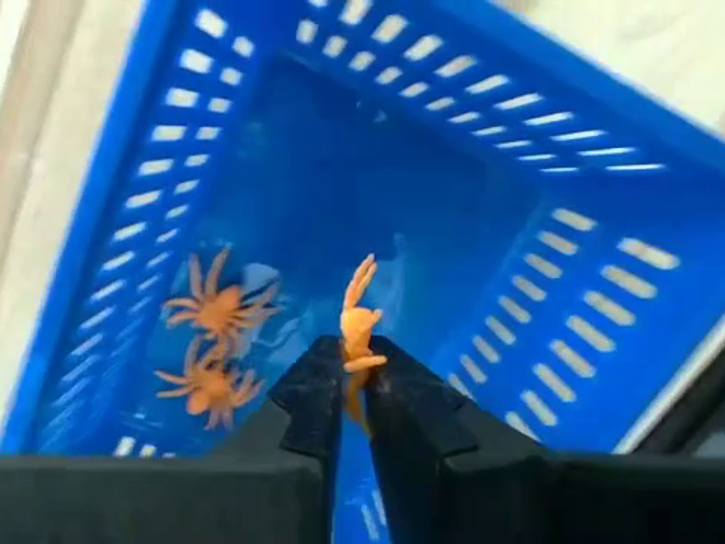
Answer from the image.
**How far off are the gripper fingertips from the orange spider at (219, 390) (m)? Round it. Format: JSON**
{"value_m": 0.06}

